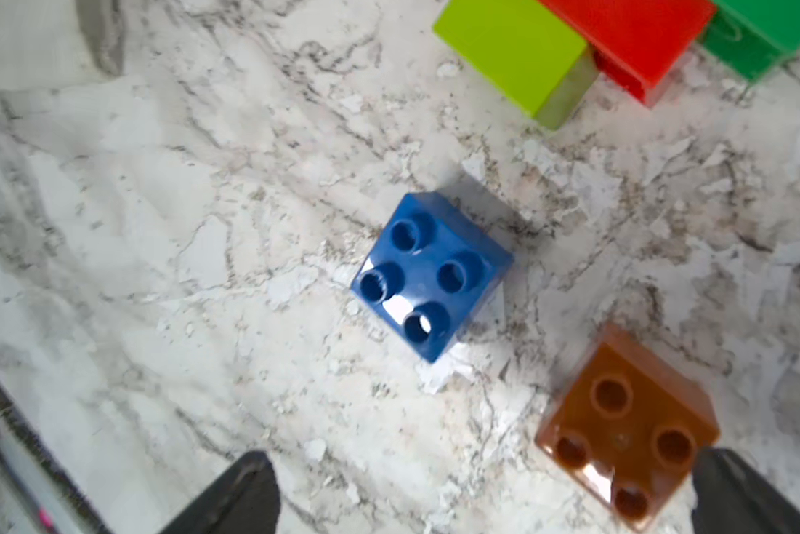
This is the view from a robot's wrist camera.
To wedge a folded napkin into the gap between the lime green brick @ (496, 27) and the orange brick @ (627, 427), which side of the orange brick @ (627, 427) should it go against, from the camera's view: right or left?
Left
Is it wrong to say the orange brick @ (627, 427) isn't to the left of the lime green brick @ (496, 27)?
No
